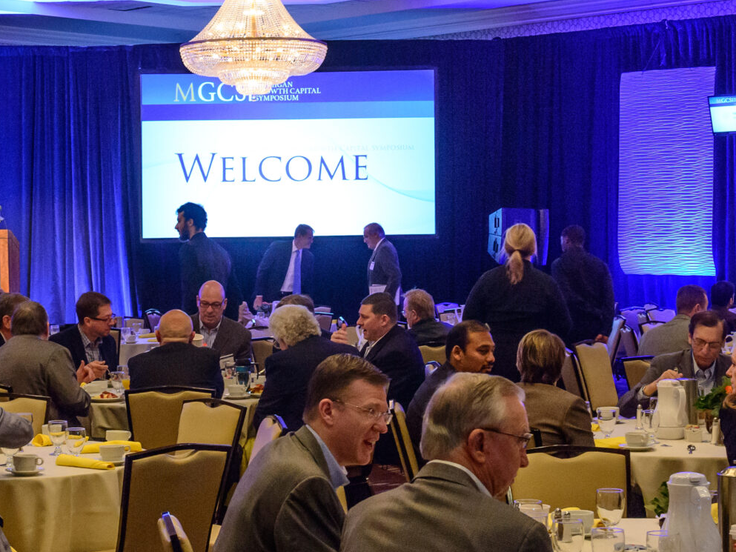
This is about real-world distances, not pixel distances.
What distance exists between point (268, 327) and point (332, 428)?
876cm

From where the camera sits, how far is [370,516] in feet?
11.4

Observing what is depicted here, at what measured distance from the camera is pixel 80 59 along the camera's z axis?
58.3 feet

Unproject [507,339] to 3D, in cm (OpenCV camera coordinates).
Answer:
(89, 41, 999)

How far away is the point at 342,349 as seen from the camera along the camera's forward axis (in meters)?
7.66

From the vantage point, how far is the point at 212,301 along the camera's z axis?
10.5 m

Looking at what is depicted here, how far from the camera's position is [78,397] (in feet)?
25.2

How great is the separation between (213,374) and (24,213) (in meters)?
10.5

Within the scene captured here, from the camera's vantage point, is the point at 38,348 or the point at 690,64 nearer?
the point at 38,348

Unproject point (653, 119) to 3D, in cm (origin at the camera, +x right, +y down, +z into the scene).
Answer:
(298, -164, 1611)

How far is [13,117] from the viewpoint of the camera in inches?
703

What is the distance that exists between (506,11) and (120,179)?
491 centimetres

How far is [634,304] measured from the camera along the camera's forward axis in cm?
1640

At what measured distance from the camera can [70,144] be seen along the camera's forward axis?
704 inches

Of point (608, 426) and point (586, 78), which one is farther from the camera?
point (586, 78)

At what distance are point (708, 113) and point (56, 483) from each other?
11.2 m

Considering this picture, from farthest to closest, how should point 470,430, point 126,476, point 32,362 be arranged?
point 32,362 → point 126,476 → point 470,430

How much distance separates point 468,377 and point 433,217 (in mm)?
13283

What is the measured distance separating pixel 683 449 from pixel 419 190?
10680mm

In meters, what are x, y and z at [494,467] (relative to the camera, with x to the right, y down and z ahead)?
(0.28, 0.43, 3.54)

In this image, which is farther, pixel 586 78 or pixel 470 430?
pixel 586 78

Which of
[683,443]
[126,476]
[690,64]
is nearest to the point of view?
[126,476]

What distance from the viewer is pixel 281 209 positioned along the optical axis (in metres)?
16.7
